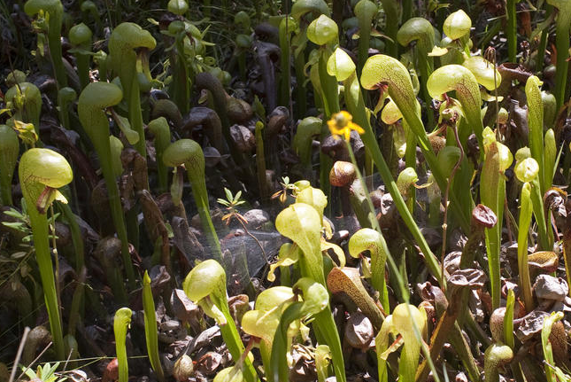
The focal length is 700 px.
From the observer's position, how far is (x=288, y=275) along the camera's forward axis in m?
1.42

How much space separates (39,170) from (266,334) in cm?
46

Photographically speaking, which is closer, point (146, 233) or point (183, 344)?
point (183, 344)

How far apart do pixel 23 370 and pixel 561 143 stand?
147cm

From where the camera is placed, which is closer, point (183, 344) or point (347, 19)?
point (183, 344)

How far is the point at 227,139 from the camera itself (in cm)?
190

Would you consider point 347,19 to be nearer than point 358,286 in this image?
No

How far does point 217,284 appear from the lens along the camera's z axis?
1046mm

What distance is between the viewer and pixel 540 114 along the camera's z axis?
1.34 metres

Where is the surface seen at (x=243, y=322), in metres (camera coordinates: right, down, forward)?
(-0.06, 0.20, 1.05)

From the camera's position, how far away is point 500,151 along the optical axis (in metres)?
1.17

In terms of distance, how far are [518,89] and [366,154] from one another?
0.42 m

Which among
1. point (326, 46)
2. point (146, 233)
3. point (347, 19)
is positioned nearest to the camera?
point (326, 46)

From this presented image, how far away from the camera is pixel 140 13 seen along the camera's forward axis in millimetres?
2692

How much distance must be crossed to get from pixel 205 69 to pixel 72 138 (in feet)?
1.61

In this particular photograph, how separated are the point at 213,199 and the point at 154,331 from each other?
0.65m

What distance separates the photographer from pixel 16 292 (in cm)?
150

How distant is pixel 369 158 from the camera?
1630mm

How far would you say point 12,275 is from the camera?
148 centimetres

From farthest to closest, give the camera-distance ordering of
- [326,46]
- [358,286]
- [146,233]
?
[146,233] > [326,46] > [358,286]

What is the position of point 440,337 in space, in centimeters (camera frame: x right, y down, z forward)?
(25, 24, 114)

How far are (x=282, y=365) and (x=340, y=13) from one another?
135 cm

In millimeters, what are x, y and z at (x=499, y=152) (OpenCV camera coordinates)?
(361, -64, 1170)
